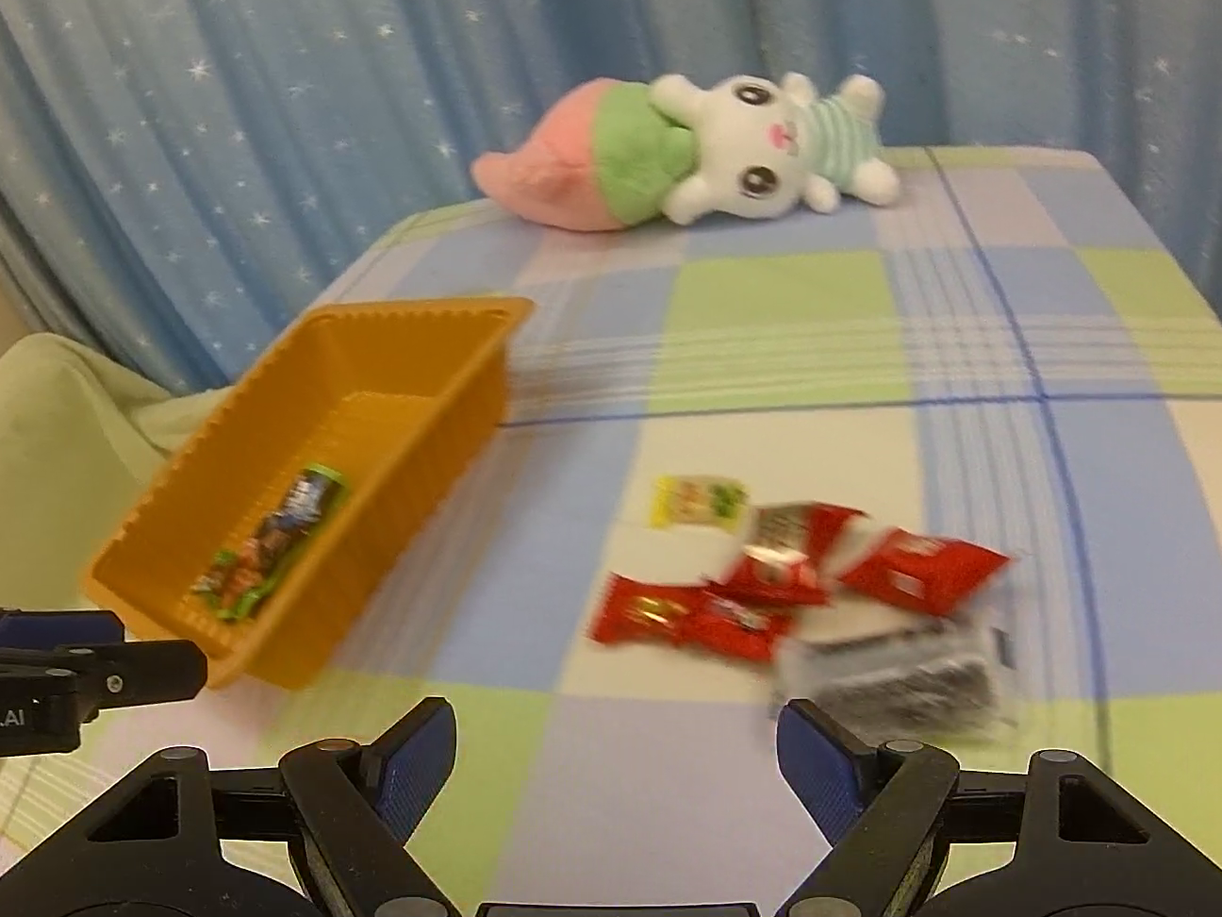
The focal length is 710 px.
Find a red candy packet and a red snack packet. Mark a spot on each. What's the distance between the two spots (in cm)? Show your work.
Red candy packet: pixel (741, 632), depth ≈ 26.5 cm
Red snack packet: pixel (914, 573), depth ≈ 24.8 cm
Difference in the image plane ≈ 6.8 cm
Depth difference = 26.5 - 24.8 = 1.7 cm
Distance = √(difference in the image plane² + depth difference²) = √(6.8² + 1.7²) = 7.0 cm
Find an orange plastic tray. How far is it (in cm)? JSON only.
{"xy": [390, 393], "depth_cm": 48.3}
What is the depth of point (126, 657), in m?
0.167
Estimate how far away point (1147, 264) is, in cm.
36.3
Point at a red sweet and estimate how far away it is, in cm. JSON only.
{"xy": [636, 611], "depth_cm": 28.9}
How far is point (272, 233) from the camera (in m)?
0.893
